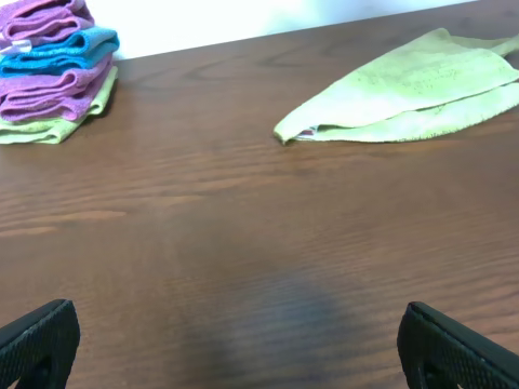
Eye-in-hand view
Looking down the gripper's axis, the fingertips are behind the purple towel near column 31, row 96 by 33.6 cm.
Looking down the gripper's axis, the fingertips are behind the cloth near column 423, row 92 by 33.6 cm.
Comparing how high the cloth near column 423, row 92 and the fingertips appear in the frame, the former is higher.
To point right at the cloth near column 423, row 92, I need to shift 21.3 cm right and 0.3 cm up.
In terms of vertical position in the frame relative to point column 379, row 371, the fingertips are further up.
